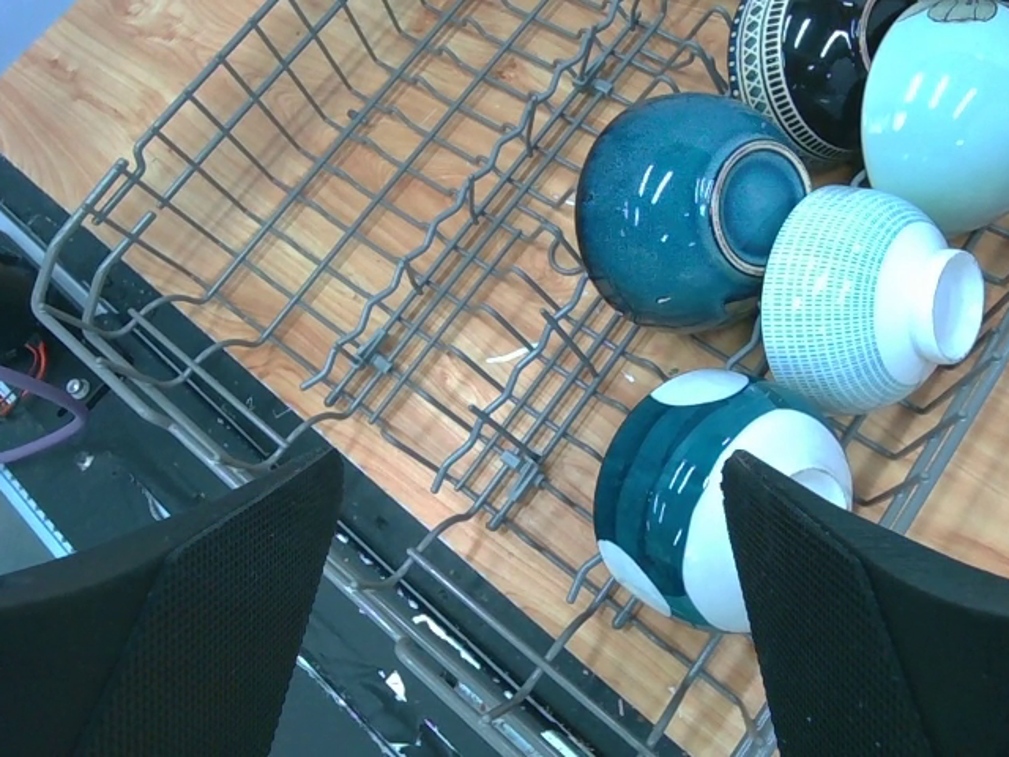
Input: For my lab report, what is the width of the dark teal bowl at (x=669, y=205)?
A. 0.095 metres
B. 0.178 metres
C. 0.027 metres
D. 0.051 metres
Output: A. 0.095 metres
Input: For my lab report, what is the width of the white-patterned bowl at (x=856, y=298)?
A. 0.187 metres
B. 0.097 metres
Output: B. 0.097 metres
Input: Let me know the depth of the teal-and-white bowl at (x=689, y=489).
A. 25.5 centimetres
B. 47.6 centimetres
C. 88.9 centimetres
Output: A. 25.5 centimetres
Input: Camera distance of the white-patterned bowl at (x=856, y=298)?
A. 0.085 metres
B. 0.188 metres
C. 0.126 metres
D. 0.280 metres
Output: D. 0.280 metres
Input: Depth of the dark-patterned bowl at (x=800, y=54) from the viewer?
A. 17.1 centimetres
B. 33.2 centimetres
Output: B. 33.2 centimetres
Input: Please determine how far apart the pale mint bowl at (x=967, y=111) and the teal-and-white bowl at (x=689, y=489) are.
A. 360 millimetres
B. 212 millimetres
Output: B. 212 millimetres
